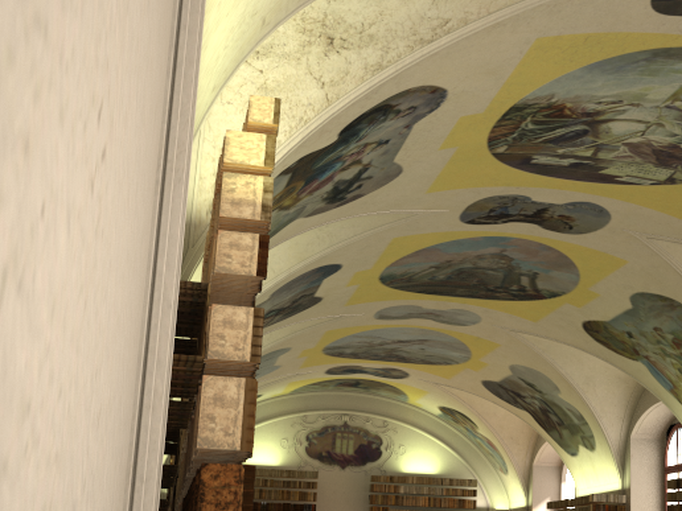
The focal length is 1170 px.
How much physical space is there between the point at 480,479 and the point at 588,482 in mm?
7415

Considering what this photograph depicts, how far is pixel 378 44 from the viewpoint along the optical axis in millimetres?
11383

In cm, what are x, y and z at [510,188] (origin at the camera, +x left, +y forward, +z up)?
(-257, 1760, 102)

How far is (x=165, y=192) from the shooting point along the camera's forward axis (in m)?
3.98

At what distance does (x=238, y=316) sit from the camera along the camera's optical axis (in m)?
7.61

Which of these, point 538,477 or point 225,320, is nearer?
point 225,320

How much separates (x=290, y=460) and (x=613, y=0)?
27.1 m

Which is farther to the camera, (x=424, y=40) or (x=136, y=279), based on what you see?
(x=424, y=40)

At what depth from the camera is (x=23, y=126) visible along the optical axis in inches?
29.8

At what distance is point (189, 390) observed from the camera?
8.83m

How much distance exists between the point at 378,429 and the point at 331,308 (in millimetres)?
13732

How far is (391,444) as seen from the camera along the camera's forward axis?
37.4m

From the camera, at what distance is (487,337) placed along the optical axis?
2756 centimetres

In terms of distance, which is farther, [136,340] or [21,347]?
[136,340]

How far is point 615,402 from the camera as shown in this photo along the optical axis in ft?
91.9

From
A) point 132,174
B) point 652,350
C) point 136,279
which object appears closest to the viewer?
point 132,174

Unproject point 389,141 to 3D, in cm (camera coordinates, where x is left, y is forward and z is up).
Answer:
(-59, 1413, 136)

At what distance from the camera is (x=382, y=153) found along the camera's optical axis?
1454 centimetres

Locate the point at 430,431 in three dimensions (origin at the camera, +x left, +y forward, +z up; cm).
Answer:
(-289, 3768, -569)

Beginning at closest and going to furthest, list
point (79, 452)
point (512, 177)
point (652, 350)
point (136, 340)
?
point (79, 452) → point (136, 340) → point (512, 177) → point (652, 350)

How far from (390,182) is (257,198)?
843 cm

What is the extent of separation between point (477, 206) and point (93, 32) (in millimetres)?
17451

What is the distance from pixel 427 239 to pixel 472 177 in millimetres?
3409
